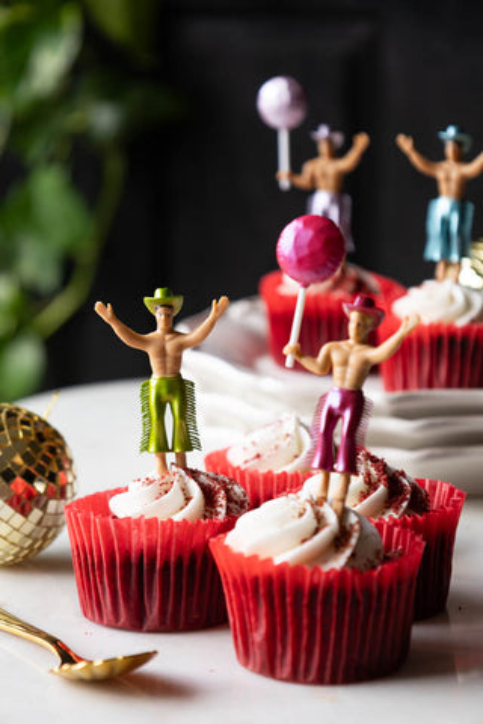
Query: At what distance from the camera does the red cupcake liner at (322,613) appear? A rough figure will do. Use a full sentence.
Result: The camera sees the red cupcake liner at (322,613) at a depth of 60 cm.
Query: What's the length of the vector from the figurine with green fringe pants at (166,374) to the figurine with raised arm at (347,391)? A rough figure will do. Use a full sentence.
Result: As the crow flies, the figurine with green fringe pants at (166,374) to the figurine with raised arm at (347,391) is 8 cm.
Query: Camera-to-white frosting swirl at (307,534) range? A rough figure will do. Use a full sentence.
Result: The camera's distance to the white frosting swirl at (307,534) comes out to 61 cm.
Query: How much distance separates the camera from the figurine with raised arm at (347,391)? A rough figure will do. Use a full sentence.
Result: From the lens, the figurine with raised arm at (347,391) is about 61 cm away.
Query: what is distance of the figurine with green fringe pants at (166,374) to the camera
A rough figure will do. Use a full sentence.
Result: From where the picture was taken, the figurine with green fringe pants at (166,374) is about 66 cm away.
